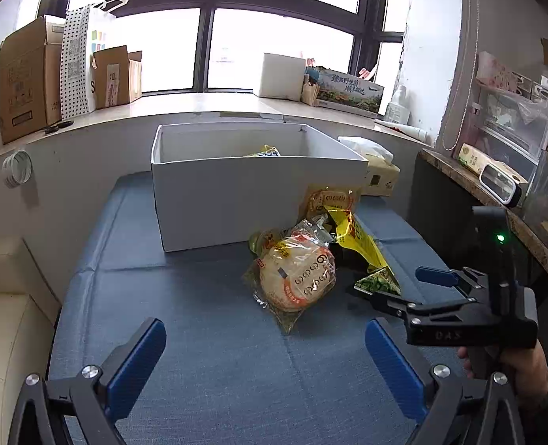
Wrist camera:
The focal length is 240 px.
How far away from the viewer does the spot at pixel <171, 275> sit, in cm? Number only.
25.9
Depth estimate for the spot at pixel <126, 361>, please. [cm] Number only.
6.6
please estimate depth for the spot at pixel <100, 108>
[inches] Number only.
23.3
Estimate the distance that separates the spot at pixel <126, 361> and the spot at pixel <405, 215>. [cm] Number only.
93.8
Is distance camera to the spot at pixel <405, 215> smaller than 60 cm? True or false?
false
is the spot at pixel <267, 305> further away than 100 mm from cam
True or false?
true
